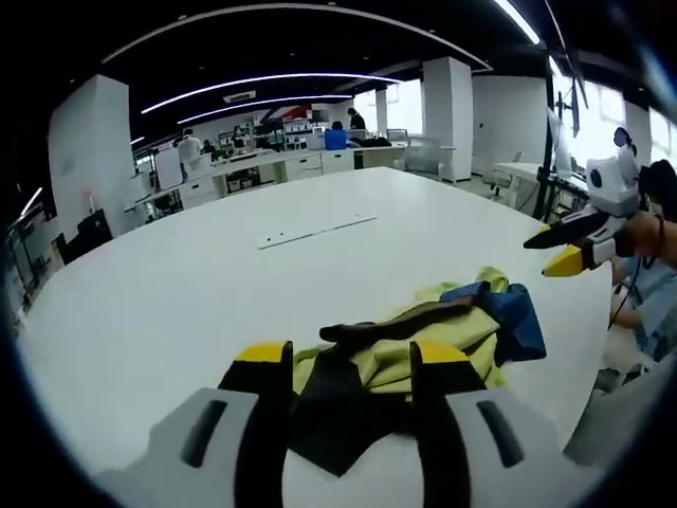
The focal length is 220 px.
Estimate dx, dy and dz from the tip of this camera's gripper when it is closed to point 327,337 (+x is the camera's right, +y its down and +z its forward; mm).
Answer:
(-16, 27, 64)

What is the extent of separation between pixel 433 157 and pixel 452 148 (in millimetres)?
880

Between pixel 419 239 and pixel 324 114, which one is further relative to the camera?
pixel 324 114

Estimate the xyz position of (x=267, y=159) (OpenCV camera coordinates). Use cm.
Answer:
(-96.3, -107.0, 237.4)

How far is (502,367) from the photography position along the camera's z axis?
178 millimetres

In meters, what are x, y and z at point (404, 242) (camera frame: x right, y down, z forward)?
(0.112, -0.014, 0.438)

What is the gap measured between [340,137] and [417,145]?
105.5 cm

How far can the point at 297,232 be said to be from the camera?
19.92 inches

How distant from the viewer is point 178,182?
169.2 cm

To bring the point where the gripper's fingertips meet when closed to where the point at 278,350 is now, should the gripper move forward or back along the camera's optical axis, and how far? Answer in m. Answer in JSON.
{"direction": "back", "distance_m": 0.025}

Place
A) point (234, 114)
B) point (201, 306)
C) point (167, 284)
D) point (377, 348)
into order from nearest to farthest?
point (377, 348), point (201, 306), point (167, 284), point (234, 114)

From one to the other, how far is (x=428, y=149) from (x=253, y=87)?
15.883ft

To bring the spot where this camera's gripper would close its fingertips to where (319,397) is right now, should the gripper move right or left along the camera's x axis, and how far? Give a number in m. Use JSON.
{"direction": "left", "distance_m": 0.020}

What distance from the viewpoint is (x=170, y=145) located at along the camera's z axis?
5.047ft

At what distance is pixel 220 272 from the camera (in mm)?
379

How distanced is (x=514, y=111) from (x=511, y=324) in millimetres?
4950

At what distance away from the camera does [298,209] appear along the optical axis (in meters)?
0.646

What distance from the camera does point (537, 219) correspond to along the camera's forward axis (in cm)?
67.9

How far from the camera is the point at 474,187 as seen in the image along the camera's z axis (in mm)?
3587

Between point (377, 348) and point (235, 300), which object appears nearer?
point (377, 348)

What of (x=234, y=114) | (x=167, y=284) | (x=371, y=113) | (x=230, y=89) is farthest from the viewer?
(x=371, y=113)

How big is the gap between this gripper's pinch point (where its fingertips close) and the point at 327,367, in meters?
0.070

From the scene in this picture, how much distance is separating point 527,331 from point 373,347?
0.666 ft

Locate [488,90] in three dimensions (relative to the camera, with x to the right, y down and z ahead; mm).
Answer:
(2965, -3375, 3124)

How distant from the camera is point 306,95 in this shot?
536.5 centimetres

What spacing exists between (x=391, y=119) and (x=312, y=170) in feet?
13.895
